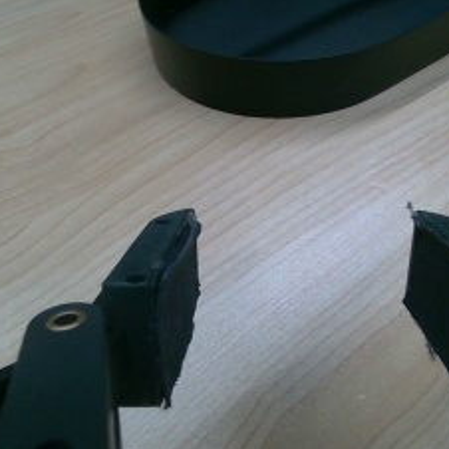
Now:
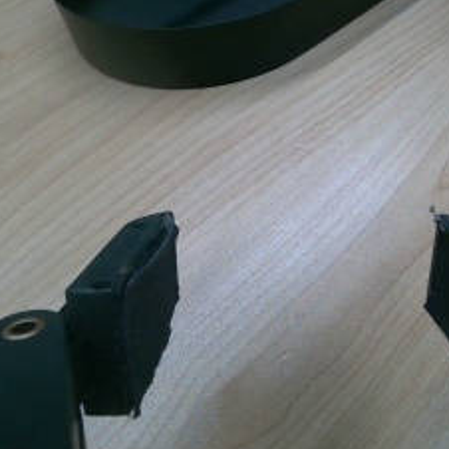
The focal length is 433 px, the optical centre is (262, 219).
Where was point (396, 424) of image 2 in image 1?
out of view
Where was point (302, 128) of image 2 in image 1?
[377, 167]
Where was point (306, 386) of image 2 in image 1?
[383, 430]
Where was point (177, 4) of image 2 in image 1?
[254, 35]
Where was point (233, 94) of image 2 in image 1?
[308, 127]
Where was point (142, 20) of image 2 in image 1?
[220, 47]
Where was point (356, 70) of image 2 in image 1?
[430, 116]
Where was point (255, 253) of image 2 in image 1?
[330, 287]
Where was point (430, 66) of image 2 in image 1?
out of view
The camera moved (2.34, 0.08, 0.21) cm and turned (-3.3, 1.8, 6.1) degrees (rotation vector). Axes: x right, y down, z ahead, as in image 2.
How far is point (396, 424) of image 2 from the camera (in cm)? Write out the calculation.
In image 1: out of view, so can't triangulate
Estimated depth ≈ 11.6 cm
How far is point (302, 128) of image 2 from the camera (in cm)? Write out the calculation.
In image 1: (377, 167)
Lens distortion: small
Without the rotation = (377, 167) rotated by (3.3, -1.8, -6.1) degrees = (356, 131)
Shift in x = 356 - 302 = 54 px
Pixels from centre = 356 - 262 = 94 px
Depth = (focal length * move right - pixels from centre * move ahead) / shift = (433 * 2.34 - 94 * 0.21) / 54 = (1013.22 - 19.74) / 54 = 993.48 / 54 = 18.4 cm
